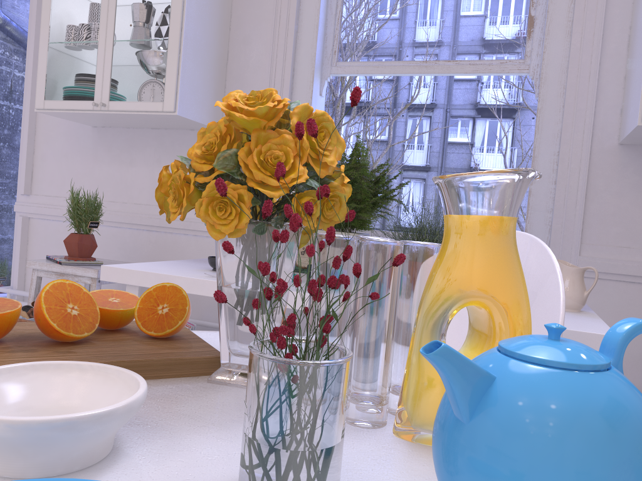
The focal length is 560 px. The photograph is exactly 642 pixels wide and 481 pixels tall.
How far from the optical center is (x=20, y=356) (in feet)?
1.98

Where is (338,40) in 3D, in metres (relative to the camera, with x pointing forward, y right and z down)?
(2.75, 0.09, -0.99)

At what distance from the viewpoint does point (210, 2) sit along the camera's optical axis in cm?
261

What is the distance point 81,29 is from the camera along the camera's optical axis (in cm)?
261

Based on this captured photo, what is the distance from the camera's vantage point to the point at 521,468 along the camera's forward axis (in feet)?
0.99

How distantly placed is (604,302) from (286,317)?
1.39 meters

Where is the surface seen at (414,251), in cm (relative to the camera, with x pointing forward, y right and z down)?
(58, 10, 1)

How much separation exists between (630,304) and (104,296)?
2094 millimetres

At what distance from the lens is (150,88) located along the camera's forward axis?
248 cm

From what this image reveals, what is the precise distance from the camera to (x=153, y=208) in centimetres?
295

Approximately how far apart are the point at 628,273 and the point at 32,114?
3.16m

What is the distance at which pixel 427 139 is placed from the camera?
19.0 feet

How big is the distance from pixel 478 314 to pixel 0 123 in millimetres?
4338

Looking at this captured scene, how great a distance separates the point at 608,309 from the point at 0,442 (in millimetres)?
2305

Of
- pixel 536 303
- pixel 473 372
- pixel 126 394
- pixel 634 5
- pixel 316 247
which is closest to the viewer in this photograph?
pixel 473 372

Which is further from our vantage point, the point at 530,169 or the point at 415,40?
the point at 415,40

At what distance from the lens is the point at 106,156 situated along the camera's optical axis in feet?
10.0

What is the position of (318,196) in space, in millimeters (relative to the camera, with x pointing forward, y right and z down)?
(448, -2, -36)

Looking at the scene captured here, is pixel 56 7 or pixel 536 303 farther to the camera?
pixel 56 7

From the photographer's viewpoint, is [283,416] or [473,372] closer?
[473,372]

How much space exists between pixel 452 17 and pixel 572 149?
839 mm

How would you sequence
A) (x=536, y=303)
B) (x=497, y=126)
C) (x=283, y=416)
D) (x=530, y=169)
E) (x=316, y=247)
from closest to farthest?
(x=283, y=416)
(x=530, y=169)
(x=316, y=247)
(x=536, y=303)
(x=497, y=126)

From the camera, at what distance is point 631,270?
2.17 meters
